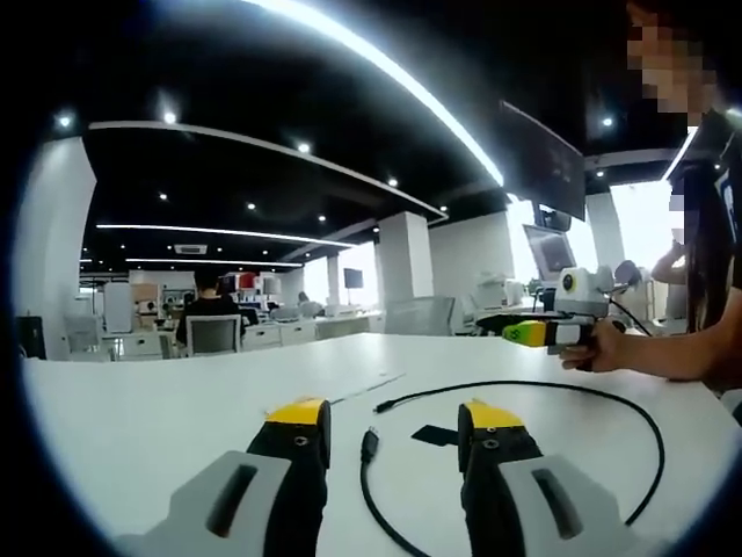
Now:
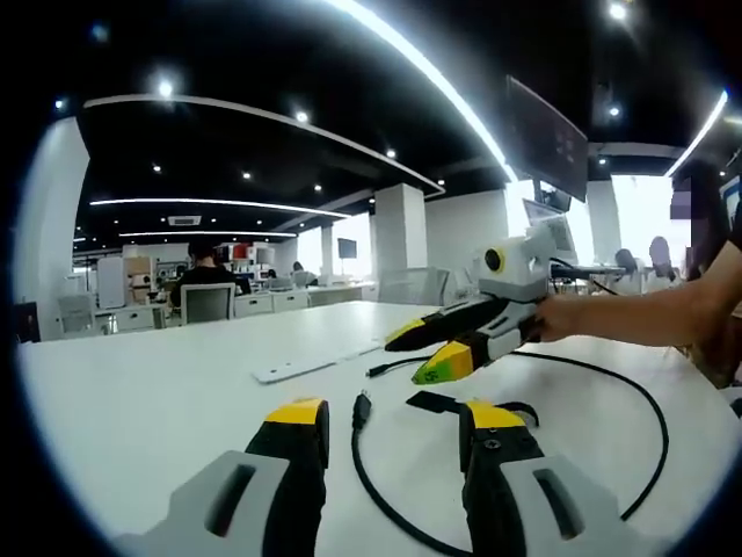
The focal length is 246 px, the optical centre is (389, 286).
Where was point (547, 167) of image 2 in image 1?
[545, 189]
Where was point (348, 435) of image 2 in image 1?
[357, 468]
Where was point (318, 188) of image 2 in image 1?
[322, 218]
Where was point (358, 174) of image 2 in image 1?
[361, 203]
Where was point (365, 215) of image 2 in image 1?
[370, 244]
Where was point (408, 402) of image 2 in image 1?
[414, 436]
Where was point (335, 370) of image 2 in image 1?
[344, 406]
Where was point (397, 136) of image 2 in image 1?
[397, 164]
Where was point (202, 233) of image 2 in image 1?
[208, 262]
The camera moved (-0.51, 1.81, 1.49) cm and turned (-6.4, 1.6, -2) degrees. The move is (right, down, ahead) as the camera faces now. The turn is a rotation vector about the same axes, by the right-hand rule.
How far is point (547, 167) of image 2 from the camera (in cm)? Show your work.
In image 1: (545, 189)
Lens distortion: too large to triangulate
Depth ≈ 68.0 cm
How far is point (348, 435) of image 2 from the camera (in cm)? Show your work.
In image 1: (357, 468)
Lens distortion: too large to triangulate
Depth ≈ 18.5 cm
